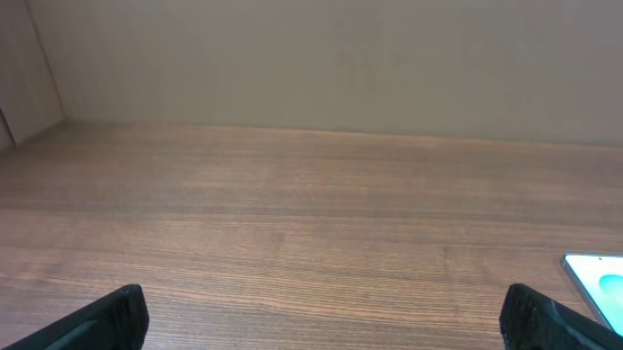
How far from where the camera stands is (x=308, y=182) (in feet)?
1.610

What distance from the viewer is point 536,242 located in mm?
376

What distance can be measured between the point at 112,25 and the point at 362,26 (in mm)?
412

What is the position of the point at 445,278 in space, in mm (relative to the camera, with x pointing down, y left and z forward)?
(97, -126, 336)

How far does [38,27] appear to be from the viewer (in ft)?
2.079

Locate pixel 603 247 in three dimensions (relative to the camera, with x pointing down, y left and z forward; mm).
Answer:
(76, -307, 366)

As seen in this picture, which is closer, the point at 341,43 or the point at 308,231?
the point at 308,231

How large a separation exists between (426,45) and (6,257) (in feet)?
1.928

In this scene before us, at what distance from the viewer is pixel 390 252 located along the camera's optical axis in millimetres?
368

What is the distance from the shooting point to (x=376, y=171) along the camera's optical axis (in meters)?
0.511

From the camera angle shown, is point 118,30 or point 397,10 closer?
point 397,10

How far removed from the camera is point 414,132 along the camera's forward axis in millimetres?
628

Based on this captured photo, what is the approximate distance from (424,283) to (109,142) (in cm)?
54.1

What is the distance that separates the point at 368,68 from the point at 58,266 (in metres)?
0.483

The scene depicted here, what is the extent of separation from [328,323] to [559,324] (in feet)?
0.809

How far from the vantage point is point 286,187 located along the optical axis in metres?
0.481

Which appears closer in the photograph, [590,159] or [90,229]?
[90,229]

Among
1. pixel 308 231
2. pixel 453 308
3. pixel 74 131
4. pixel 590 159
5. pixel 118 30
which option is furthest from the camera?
pixel 74 131

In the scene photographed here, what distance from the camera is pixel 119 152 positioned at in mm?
579

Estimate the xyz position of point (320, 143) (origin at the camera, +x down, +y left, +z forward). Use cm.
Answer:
(-5.1, -1.5, 59.5)

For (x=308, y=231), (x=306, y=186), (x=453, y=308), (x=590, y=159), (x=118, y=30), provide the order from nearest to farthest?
(x=453, y=308), (x=308, y=231), (x=306, y=186), (x=590, y=159), (x=118, y=30)

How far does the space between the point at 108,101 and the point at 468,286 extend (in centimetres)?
67.3

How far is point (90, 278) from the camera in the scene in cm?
34.7
